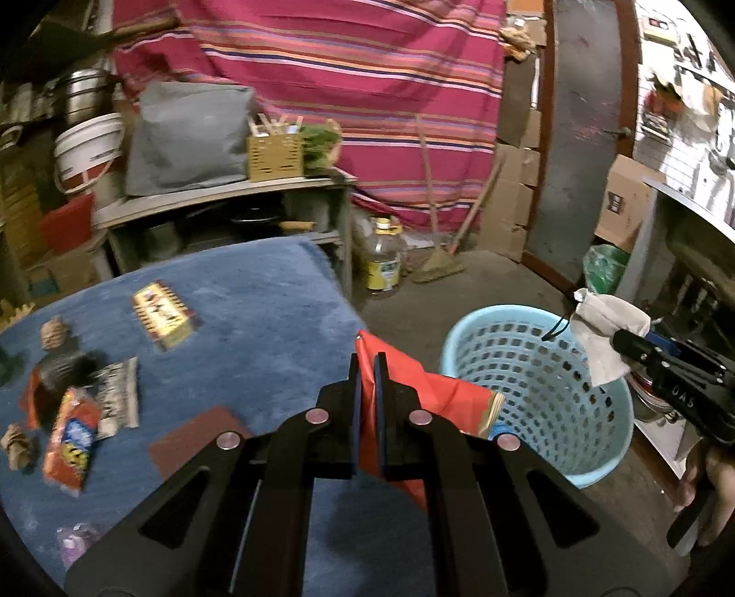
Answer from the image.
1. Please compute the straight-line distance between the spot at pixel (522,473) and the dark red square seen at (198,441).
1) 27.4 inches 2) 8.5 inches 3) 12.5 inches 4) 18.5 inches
2) 8.5 inches
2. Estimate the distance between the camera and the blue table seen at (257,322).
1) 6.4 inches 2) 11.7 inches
2) 11.7 inches
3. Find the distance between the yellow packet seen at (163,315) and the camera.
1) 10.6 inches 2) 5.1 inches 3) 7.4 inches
1) 10.6 inches
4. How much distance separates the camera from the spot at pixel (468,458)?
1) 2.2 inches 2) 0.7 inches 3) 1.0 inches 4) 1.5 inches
1) 2.2 inches
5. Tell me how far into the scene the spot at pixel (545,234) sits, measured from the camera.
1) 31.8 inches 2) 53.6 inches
2) 53.6 inches
